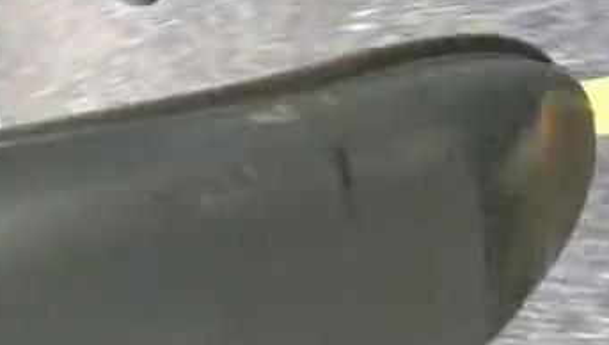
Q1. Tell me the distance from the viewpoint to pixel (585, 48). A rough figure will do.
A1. approx. 21 in

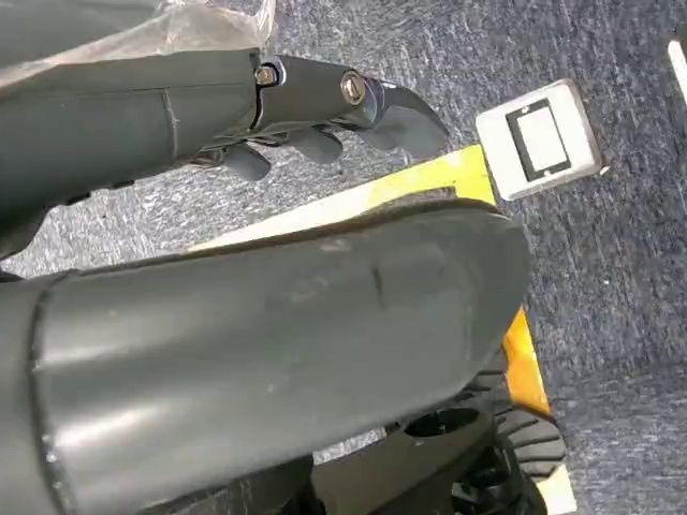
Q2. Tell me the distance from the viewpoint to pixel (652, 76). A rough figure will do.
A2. approx. 19 in

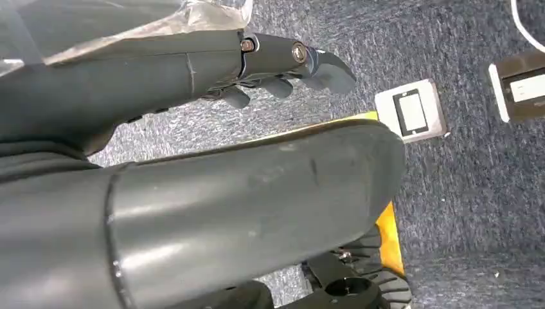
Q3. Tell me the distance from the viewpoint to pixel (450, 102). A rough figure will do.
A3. approx. 19 in

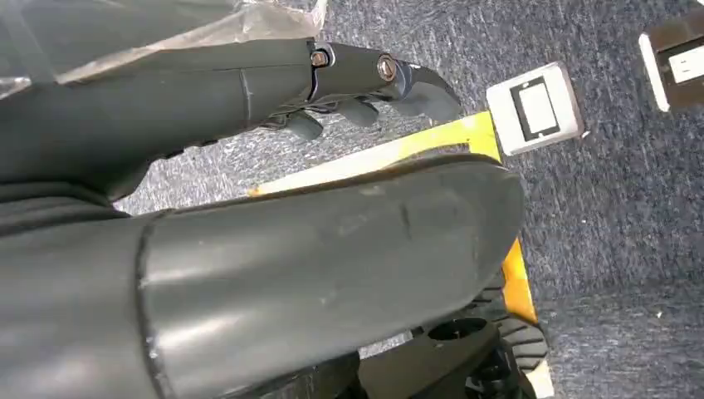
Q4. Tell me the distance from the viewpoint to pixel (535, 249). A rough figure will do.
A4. approx. 21 in

